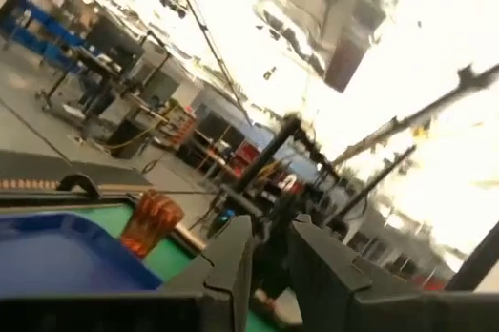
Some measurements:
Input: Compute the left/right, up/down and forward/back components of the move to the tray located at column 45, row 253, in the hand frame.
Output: Left 27.2 cm, down 18.1 cm and forward 24.9 cm.
